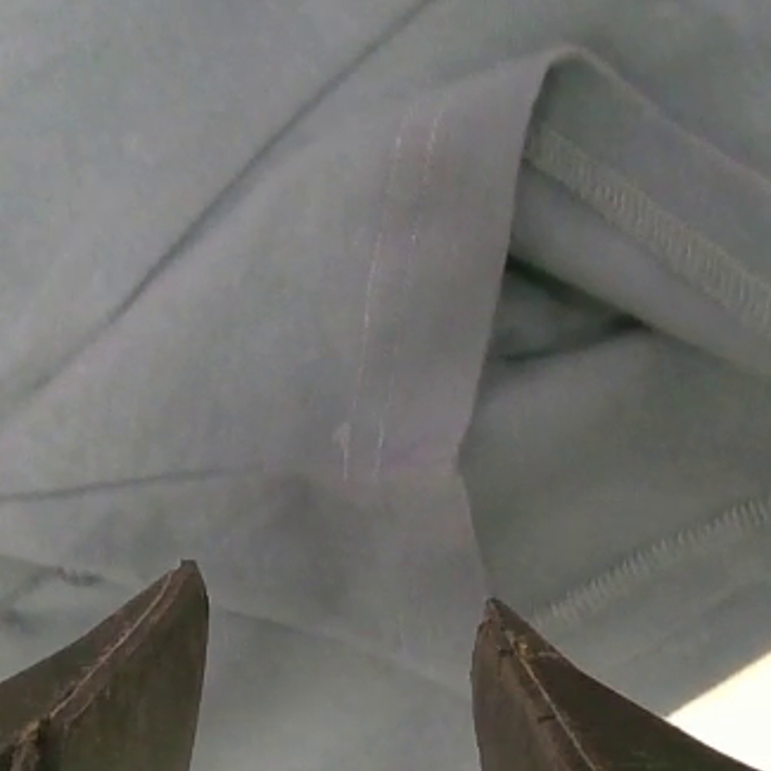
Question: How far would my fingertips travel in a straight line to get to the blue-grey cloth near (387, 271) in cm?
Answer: 7.4

